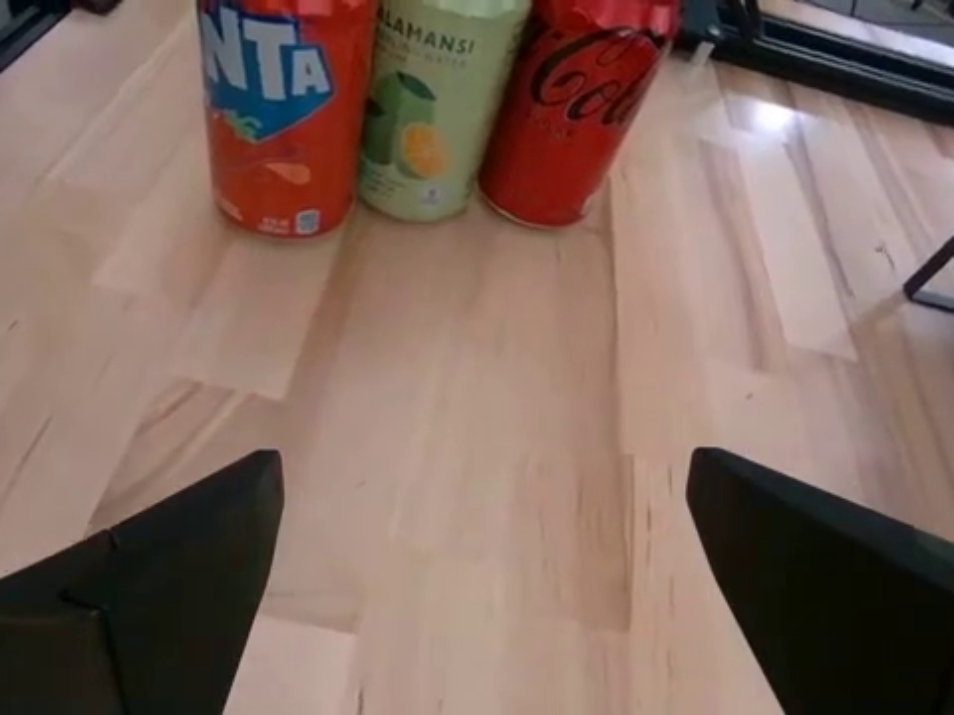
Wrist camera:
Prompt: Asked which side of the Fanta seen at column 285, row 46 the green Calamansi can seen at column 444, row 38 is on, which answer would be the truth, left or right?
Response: right

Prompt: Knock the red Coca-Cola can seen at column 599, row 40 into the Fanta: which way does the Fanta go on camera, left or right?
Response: left

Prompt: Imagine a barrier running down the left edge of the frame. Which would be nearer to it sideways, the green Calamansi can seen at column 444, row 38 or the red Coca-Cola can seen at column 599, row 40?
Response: the green Calamansi can

